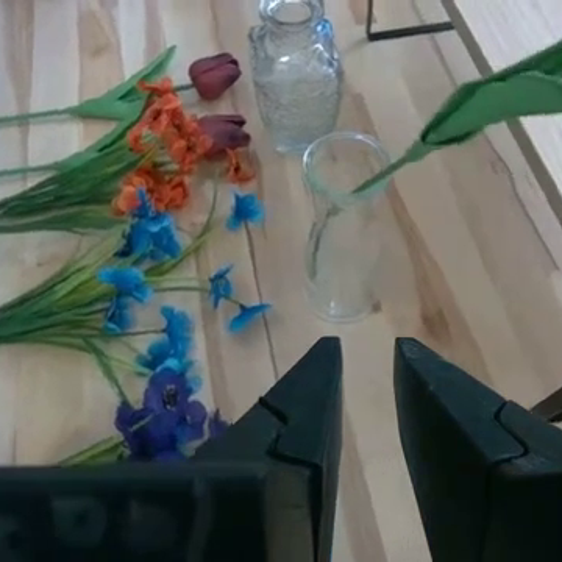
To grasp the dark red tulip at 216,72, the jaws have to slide left.
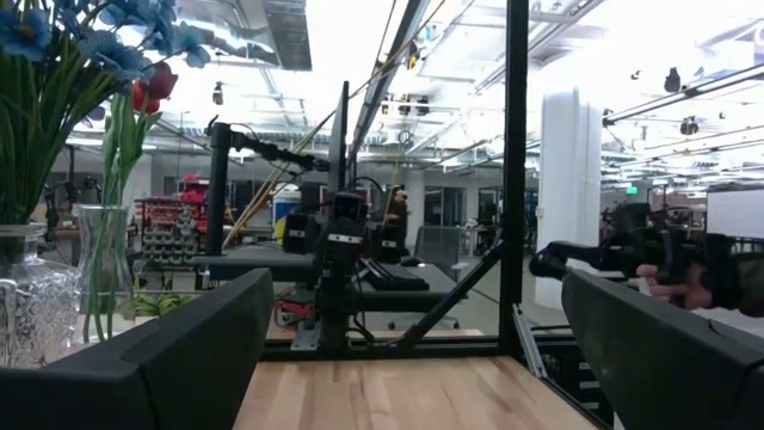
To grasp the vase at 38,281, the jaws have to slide left.
